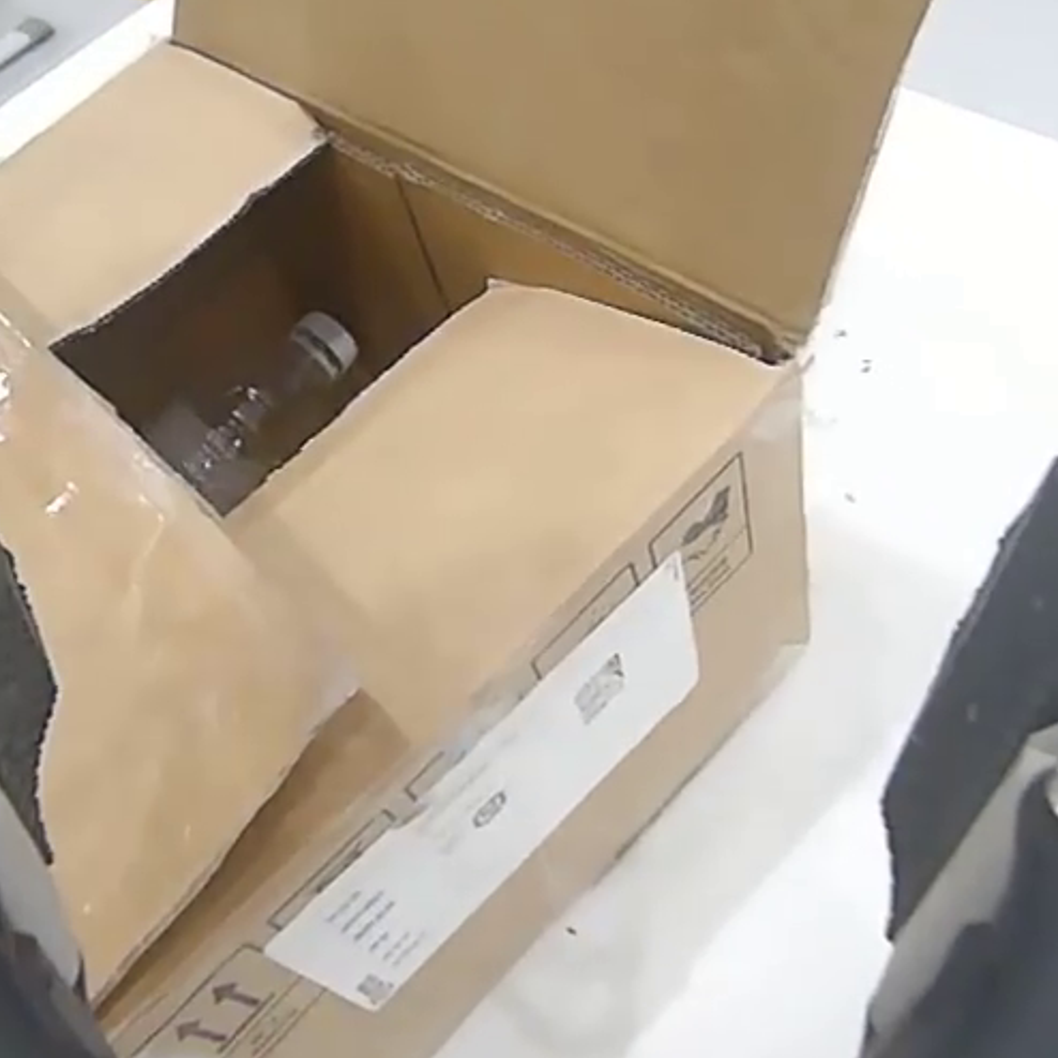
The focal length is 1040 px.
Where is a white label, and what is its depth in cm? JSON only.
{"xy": [367, 934], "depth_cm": 24.3}
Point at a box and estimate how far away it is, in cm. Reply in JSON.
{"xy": [530, 63], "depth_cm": 28.7}
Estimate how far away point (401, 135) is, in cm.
33.4
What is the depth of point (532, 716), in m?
0.237
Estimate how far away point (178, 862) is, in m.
0.208
